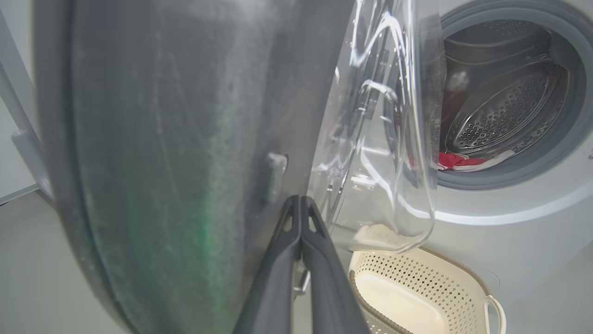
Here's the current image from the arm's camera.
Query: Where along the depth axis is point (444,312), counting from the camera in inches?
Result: 18.2
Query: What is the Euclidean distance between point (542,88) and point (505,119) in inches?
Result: 2.5
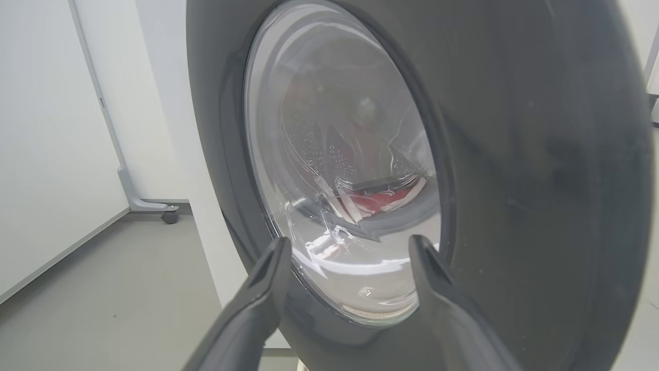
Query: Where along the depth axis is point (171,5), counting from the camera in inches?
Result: 12.8
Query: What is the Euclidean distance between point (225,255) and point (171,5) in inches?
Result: 13.3
